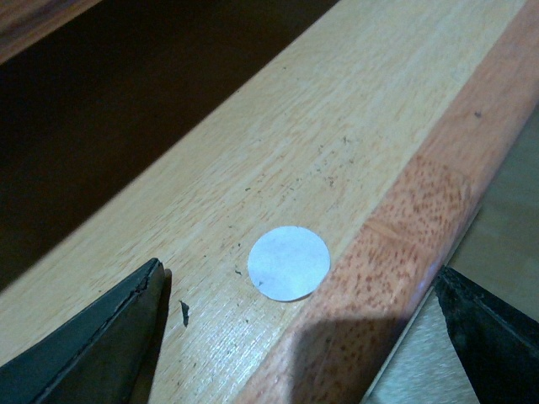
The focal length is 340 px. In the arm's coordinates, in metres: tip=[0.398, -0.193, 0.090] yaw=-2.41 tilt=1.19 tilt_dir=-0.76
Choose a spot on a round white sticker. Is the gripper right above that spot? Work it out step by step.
Round white sticker: pixel (288, 263)
Spot straight below the gripper: (298, 277)
Gap right in the picture ≈ -0.002 m
Gap up in the picture ≈ 0.003 m
Picture right, in the arm's axes = (cos(yaw), sin(yaw)) = (cos(-2.41), sin(-2.41)) = (-0.744, -0.668)
Picture up, in the arm's axes = (-sin(yaw), cos(yaw)) = (0.668, -0.744)
Move = gap right · picture right + gap up · picture up = -0.002 · (-0.744, -0.668) + 0.003 · (0.668, -0.744) = (0.003, -0.001) m
Goal = tip + move = (0.398, -0.193) + (0.003, -0.001) = (0.401, -0.194) m
Distance to move = √(0.003² + (-0.001)²) = 0.003 m
Lined up (within 0.02 m)? 0.003 < 0.02, so yes
